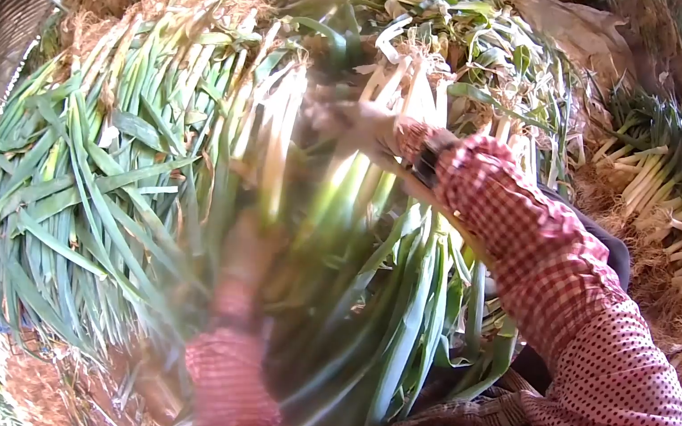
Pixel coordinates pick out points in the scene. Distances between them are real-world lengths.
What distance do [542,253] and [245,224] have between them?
1.219 feet

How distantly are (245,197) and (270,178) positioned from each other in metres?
0.088

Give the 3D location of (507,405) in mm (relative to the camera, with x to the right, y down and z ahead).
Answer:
(171, 194, 190)

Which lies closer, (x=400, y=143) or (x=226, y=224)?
(x=400, y=143)

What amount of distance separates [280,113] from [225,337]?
400 mm

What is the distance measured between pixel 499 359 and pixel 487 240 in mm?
214

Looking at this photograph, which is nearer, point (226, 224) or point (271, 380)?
point (271, 380)

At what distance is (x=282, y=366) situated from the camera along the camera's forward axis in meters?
0.348

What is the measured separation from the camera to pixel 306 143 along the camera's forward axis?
2.202ft

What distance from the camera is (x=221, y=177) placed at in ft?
1.471

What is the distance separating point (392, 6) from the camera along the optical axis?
623 mm

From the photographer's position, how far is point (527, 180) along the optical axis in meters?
0.225

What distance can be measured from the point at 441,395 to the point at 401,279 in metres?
0.210

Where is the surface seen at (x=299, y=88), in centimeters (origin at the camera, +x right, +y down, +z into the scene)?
(-8.5, -25.7, 52.1)

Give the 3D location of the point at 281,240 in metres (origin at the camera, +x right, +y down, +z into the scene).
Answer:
(-0.088, 0.040, 0.400)

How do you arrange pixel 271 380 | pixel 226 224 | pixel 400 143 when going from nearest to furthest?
pixel 400 143
pixel 271 380
pixel 226 224

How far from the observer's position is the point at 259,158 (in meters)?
0.503

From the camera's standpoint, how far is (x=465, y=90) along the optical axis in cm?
44.0

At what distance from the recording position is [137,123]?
37.2cm

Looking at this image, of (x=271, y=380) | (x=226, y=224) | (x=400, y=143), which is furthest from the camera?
(x=226, y=224)

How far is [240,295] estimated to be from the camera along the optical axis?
322 millimetres

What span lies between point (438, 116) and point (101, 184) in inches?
23.64
